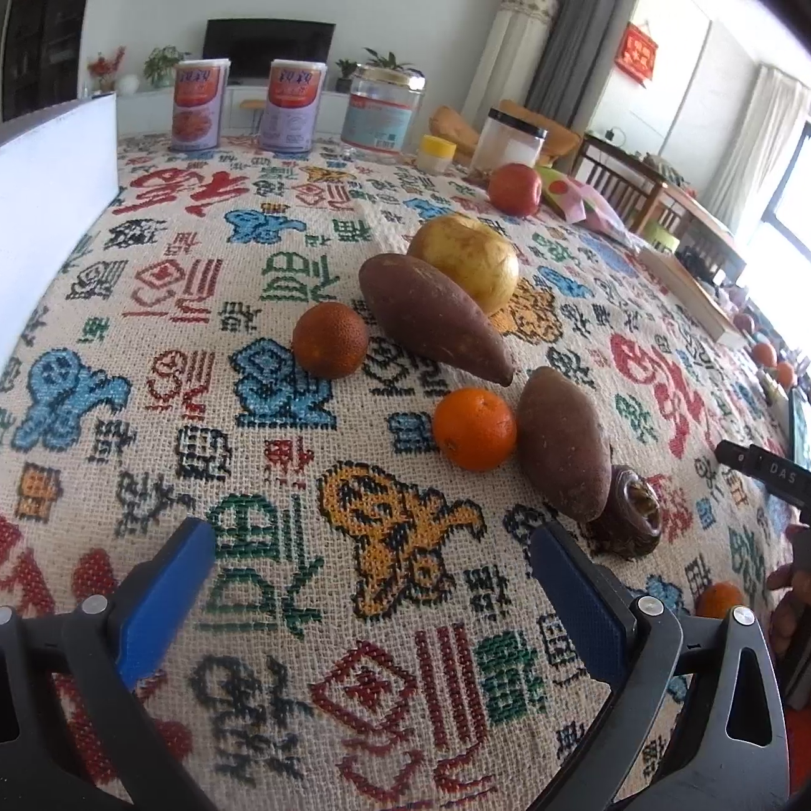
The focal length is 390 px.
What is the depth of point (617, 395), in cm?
21.9
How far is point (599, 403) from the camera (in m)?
0.206
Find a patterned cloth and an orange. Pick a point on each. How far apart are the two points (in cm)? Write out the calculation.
Patterned cloth: pixel (370, 649), depth ≈ 10.4 cm
Orange: pixel (471, 420), depth ≈ 14.1 cm
Difference in the image plane ≈ 8.0 cm
Depth difference = 14.1 - 10.4 = 3.7 cm
Straight-line distance = √(difference in the image plane² + depth difference²) = √(8.0² + 3.7²) = 8.8 cm
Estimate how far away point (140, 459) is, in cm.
12.4
